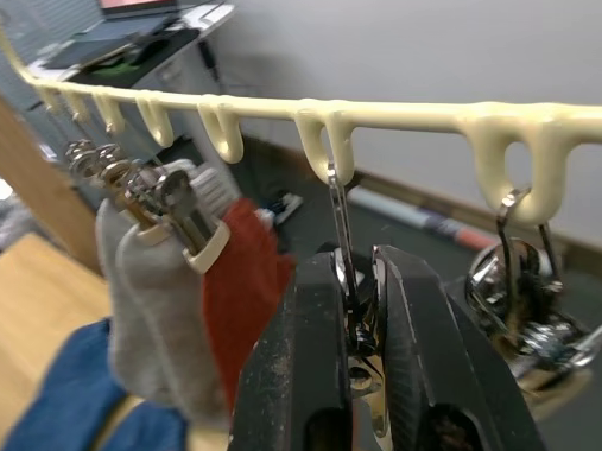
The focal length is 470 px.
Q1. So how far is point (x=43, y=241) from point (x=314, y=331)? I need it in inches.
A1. 21.9

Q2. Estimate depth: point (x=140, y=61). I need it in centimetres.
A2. 105.2

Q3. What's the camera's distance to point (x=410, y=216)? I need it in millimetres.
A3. 1307

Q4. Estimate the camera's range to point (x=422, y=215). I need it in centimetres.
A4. 129.8

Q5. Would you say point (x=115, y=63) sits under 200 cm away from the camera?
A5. yes

